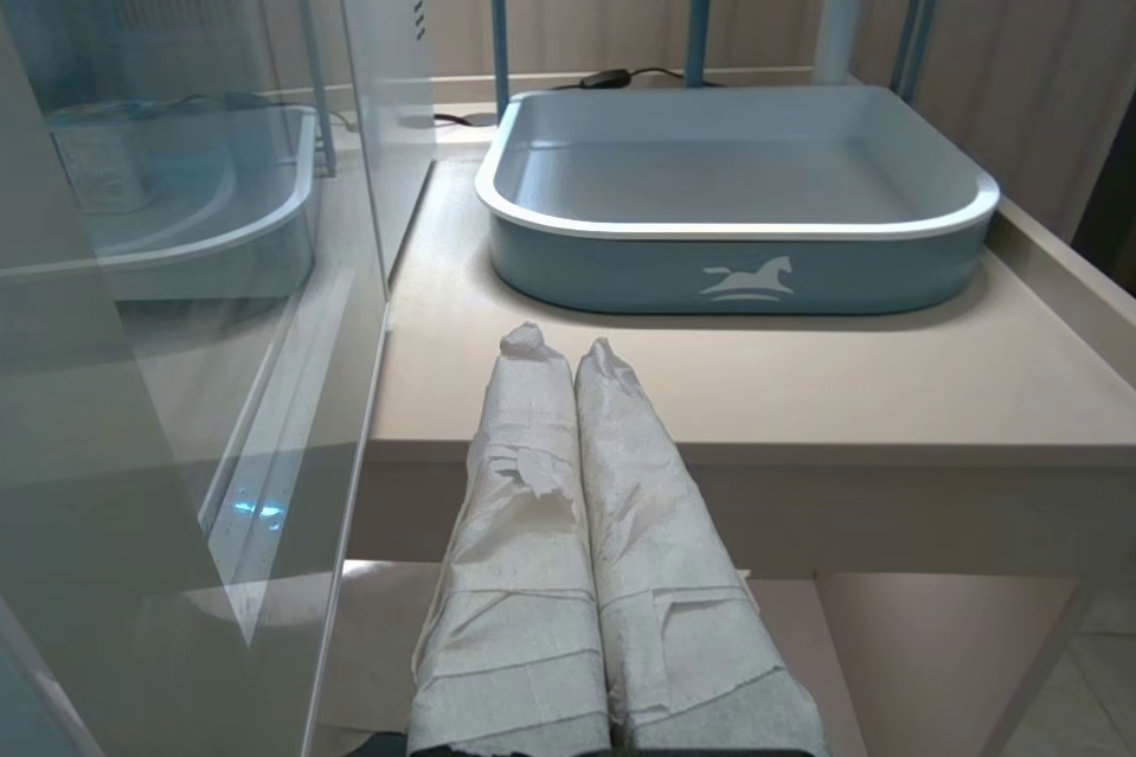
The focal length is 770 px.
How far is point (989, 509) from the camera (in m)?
0.422
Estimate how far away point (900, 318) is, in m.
0.487
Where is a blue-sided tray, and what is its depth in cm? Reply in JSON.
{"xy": [738, 268], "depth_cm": 47.6}
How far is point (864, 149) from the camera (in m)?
0.711
